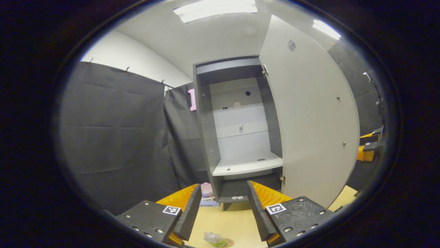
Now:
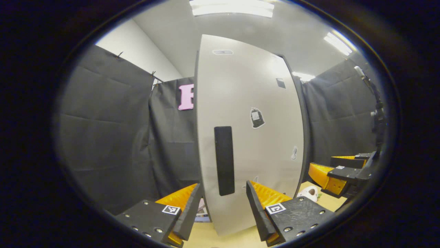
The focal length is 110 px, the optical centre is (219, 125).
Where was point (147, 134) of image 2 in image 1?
[166, 134]
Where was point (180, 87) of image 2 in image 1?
[189, 91]
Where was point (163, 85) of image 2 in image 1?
[174, 90]
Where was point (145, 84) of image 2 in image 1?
[157, 92]
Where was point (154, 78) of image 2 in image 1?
[165, 86]
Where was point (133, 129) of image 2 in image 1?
[153, 131]
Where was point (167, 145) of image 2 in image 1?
[184, 142]
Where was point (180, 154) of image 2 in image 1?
[196, 148]
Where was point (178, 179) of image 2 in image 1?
[194, 171]
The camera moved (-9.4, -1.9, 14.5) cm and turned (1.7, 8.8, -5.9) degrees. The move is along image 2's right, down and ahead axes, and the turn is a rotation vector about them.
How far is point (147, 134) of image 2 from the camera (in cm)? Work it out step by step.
Match in image 1: (166, 134)
Lens distortion: too large to triangulate
Depth by eye ≈ 90.9 cm
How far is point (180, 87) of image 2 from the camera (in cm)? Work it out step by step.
Match in image 1: (189, 91)
Lens distortion: too large to triangulate
Depth by eye ≈ 108.7 cm
